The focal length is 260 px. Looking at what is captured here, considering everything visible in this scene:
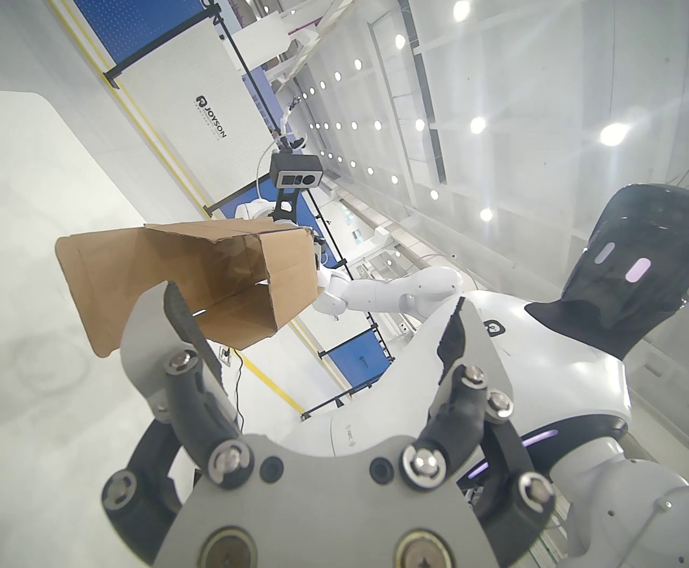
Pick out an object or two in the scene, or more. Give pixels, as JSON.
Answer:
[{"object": "carton", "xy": [177, 280]}]

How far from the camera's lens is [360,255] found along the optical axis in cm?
642.0

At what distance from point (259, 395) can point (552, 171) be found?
14.244ft

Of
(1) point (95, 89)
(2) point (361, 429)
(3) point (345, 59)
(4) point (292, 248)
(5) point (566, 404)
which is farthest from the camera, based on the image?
(3) point (345, 59)

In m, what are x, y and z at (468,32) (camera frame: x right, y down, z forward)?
(1.792, -3.296, 3.033)

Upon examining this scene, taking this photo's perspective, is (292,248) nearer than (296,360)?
Yes

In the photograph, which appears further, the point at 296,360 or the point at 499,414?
the point at 296,360

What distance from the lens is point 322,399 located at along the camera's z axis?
335.3cm

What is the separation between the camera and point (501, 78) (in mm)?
3062

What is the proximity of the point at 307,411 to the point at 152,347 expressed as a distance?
284.7 centimetres

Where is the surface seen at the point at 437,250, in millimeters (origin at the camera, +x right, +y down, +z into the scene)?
(2635, -918, 6203)

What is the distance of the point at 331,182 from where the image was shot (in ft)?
22.980

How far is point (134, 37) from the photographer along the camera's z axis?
1935 millimetres

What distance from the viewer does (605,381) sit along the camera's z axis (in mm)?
309

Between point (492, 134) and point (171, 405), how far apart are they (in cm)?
484.2

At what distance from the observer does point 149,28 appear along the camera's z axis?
192.3cm

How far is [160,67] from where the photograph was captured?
2.097m

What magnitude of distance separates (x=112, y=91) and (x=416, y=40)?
429.3cm
